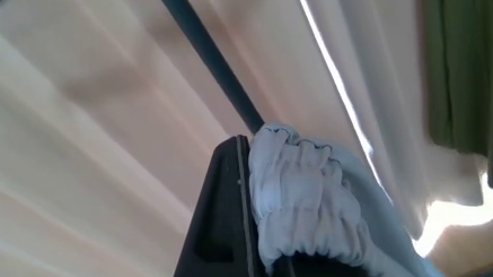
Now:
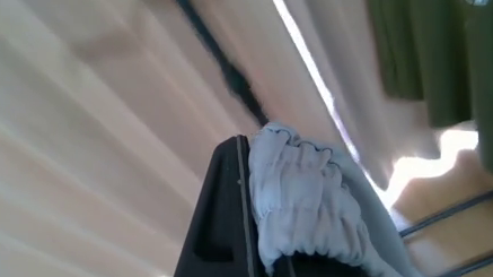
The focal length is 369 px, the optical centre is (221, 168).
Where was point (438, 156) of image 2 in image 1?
[479, 203]
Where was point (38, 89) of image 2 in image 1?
[26, 131]
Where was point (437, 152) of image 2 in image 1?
[479, 198]
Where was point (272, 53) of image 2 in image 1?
[303, 93]
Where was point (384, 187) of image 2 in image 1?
[416, 235]
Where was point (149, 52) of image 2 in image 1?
[158, 90]
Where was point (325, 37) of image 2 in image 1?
[369, 78]
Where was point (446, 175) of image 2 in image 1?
[488, 225]
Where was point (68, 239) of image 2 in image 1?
out of view
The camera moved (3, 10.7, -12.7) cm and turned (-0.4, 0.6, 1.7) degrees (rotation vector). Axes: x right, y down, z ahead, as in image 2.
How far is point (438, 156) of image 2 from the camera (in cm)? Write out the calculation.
Match in image 1: (479, 203)
Lens distortion: small
With the camera's turn undone = (479, 203) rotated by (0.4, -0.6, -1.7) degrees = (474, 193)
Parallax in y = 193 − 156 = 37 px
Pixels from centre = 193 − 168 = 25 px
Depth = (focal length × move down − pixels from centre × move ahead) ÷ parallax = (369 × 10.7 − 25 × (-12.7)) ÷ 37 = (3948.3 − (-317.5)) ÷ 37 = 4265.8 ÷ 37 = 115.3 cm
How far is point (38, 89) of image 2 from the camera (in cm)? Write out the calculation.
Match in image 1: (26, 131)
Lens distortion: small
With the camera's turn undone = (26, 131) rotated by (0.4, -0.6, -1.7) degrees = (20, 134)
Parallax in y = 134 − 89 = 45 px
Pixels from centre = 134 − 168 = -34 px
Depth = (focal length × move down − pixels from centre × move ahead) ÷ parallax = (369 × 10.7 − (-34) × (-12.7)) ÷ 45 = (3948.3 − 431.8) ÷ 45 = 3516.5 ÷ 45 = 78.1 cm
